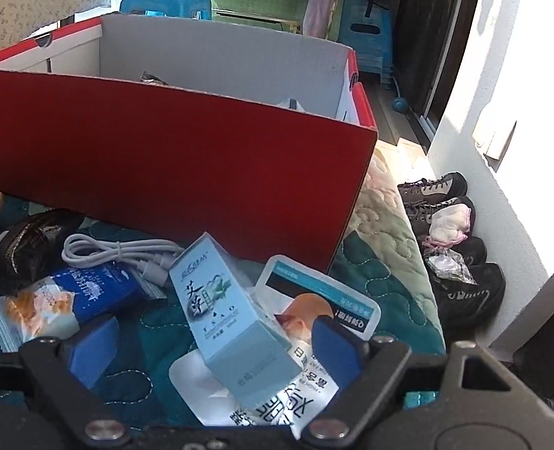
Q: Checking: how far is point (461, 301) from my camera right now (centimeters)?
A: 60.4 centimeters
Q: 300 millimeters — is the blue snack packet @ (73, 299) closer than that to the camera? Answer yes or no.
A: yes
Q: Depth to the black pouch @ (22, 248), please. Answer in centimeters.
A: 17.1 centimeters
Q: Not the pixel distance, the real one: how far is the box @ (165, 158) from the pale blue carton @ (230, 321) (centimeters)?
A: 10.2 centimeters
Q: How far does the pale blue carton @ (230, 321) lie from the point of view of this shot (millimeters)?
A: 156 millimeters
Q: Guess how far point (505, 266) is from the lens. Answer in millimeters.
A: 620 millimeters
